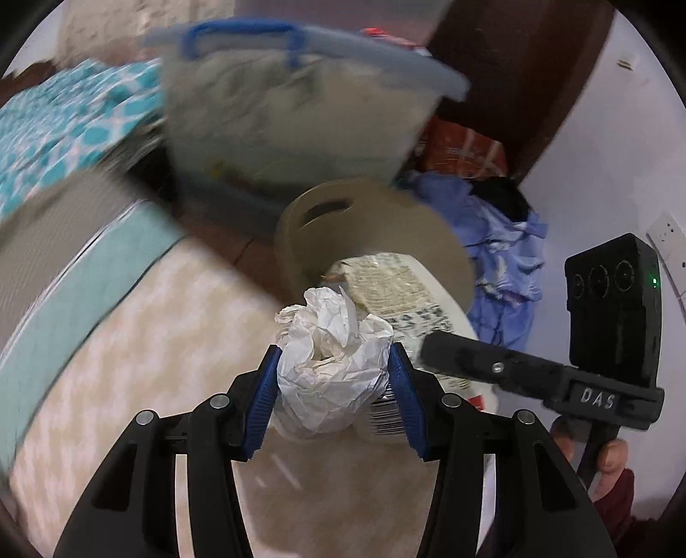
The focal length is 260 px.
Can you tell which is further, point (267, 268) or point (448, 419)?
point (267, 268)

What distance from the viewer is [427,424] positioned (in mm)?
74

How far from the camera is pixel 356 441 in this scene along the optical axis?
0.135 meters

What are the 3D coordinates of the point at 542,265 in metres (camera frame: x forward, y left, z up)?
(0.572, -0.580, 0.066)

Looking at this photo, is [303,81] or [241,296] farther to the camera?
[303,81]

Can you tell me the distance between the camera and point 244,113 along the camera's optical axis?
265 mm

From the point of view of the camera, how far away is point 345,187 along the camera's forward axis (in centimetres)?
30.9

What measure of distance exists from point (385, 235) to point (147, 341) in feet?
1.015

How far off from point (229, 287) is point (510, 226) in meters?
0.732

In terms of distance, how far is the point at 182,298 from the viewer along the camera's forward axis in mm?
159

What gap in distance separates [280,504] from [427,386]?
0.107 m

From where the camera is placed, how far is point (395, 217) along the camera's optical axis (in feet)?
1.107

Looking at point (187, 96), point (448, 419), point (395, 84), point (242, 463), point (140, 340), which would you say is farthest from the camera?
point (187, 96)

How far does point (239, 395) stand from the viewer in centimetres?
8.1

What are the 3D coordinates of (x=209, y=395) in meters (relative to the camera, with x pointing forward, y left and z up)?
(0.132, 0.074, -0.062)

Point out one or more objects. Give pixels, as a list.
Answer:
- crinkled silvery-white plastic wrapper [399, 296]

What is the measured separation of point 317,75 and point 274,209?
0.724ft

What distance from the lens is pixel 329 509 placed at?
0.363 ft
